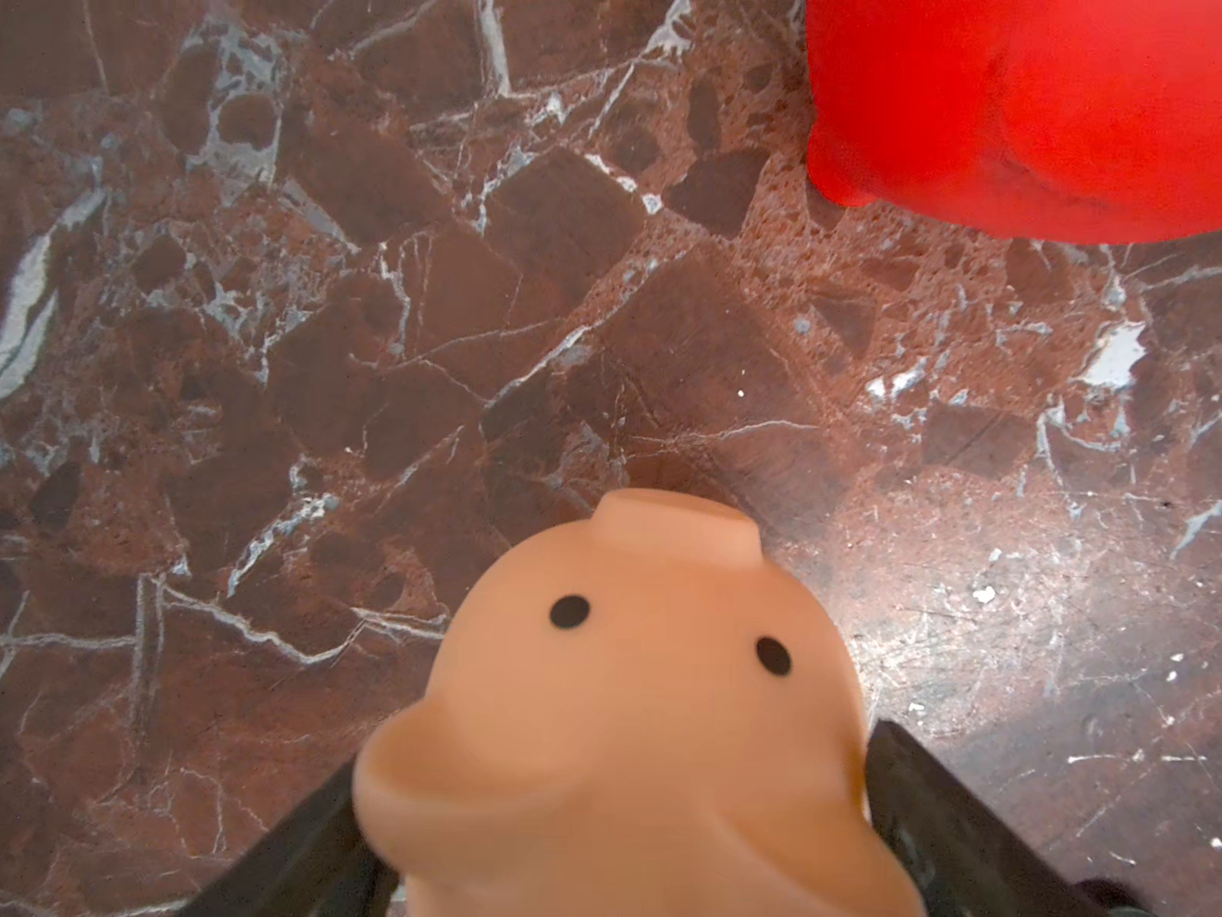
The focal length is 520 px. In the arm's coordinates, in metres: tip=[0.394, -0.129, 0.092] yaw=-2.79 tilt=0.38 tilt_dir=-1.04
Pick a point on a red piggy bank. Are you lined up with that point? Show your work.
Red piggy bank: at (1058, 120)
Going straight down, the gripper lands at: (654, 593)
Offset right in the picture ≈ 0.071 m
Offset up in the picture ≈ 0.103 m
Picture right, in the arm's axes = (cos(yaw), sin(yaw)) = (cos(-2.79), sin(-2.79)) = (-0.939, -0.344)
Picture up, in the arm's axes = (-sin(yaw), cos(yaw)) = (0.344, -0.939)
Move = offset right × picture right + offset up × picture up = 0.071 × (-0.939, -0.344) + 0.103 × (0.344, -0.939) = (-0.031, -0.121) m
New position = tip + move = (0.394, -0.129) + (-0.031, -0.121) = (0.363, -0.250) m
Length of the move = √((-0.031)² + (-0.121)²) = 0.125 m
Lined up (within 0.02 m)? 0.125 ≥ 0.02, so no
